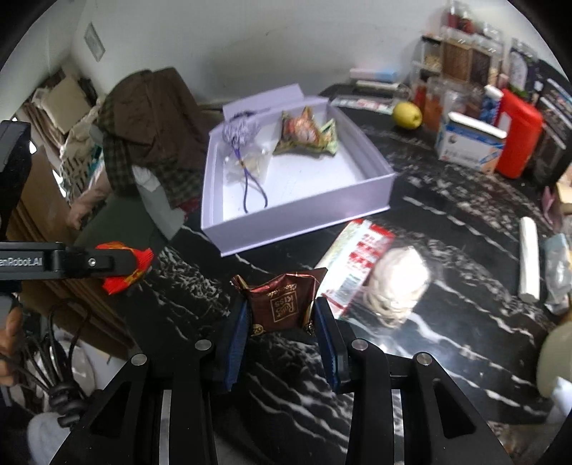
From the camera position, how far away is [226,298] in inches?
9.48

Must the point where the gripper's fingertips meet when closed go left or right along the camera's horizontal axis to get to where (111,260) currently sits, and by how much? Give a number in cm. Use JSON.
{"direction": "left", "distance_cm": 11.2}

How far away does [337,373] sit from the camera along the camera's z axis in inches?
2.54

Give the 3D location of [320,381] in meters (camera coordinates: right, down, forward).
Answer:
(0.035, 0.128, 0.175)

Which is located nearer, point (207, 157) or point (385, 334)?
point (385, 334)

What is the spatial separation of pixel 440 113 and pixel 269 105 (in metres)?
0.410

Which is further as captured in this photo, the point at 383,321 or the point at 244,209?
the point at 244,209

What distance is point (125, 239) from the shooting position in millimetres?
826

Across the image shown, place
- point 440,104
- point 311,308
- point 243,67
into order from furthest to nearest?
point 243,67 > point 440,104 > point 311,308

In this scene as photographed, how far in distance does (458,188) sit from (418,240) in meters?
0.131

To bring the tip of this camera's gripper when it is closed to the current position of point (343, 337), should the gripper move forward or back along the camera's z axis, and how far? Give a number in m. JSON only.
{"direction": "back", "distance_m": 0.049}

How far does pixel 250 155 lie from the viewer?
0.976ft

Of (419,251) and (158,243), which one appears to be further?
(158,243)

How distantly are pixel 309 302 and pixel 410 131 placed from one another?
1.301ft

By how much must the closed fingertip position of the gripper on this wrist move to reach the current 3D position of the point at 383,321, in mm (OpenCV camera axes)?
(96, 38, 58)

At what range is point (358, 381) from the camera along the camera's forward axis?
0.197 ft

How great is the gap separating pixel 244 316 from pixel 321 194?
15.3 centimetres

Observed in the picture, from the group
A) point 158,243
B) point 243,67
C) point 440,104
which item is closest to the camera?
point 440,104

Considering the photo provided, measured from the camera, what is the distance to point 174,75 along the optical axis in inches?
23.99

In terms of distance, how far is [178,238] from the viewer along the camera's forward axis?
0.306m

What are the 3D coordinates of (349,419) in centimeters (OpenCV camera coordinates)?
(6.2, 16.1, 14.9)

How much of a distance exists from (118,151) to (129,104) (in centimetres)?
17.7

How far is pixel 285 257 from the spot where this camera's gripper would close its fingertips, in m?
0.124

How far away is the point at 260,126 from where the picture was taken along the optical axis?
0.345 m

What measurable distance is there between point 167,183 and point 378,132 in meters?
0.755

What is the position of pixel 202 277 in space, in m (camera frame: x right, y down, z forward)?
(-0.100, 0.042, 0.261)

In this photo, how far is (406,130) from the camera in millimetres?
328
